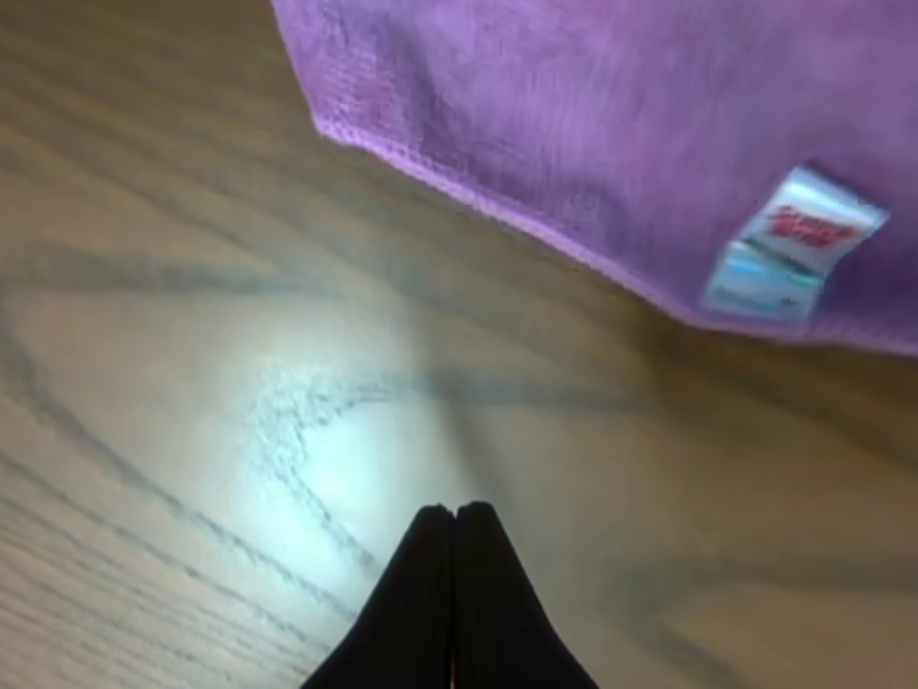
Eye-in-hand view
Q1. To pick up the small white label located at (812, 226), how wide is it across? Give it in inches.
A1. Probably around 0.8in.

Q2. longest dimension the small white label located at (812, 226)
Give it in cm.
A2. About 3.4cm, I think.

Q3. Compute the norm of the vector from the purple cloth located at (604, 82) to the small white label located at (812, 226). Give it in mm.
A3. Roughly 54mm.

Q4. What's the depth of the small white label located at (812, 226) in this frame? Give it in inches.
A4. It's roughly 5.7in from the lens.

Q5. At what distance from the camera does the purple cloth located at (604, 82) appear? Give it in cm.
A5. Depth: 14.9cm.

